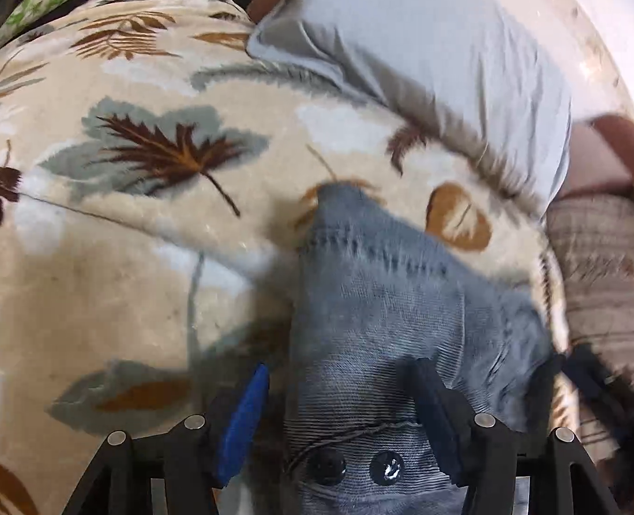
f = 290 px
Quick one: depth of the point at <478, 459> in meters? Return JSON. Answer: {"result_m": 0.053}
distance from camera to the point at <518, 461> in meters? Return JSON. Answer: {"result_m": 0.050}
Tell me how far it is between the point at <416, 456> and the point at <343, 299>. Measure in meters. Return JSON. Answer: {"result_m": 0.071}
Need depth of the point at <343, 299> from the camera. Measure in meters. Return JSON. Answer: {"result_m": 0.117}
How much more distant than the point at <432, 404> is the point at <529, 73> in meters? Return JSON. Answer: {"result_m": 0.291}
Work out how far the point at <416, 456> is from the camera's viewpoint. Measure in meters. Return JSON. Answer: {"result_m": 0.087}
What's the distance to the point at <321, 327> from the camera position in meters? Return JSON. Answer: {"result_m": 0.111}
